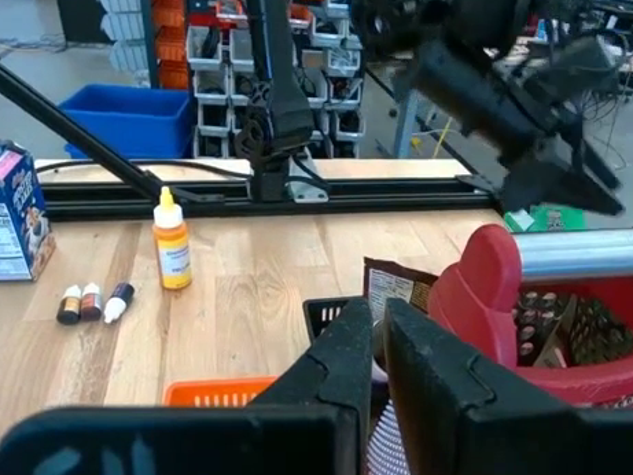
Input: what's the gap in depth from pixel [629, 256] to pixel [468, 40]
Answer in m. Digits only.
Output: 0.136
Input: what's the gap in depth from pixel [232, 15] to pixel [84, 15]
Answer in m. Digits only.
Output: 1.614
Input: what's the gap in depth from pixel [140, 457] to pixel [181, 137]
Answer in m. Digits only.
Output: 2.174
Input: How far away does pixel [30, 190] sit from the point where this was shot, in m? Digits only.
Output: 0.481
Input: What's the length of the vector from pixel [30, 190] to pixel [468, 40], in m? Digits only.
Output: 0.458
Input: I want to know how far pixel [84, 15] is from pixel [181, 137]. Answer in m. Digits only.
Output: 2.361
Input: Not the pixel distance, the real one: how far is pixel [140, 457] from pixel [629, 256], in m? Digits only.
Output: 0.235
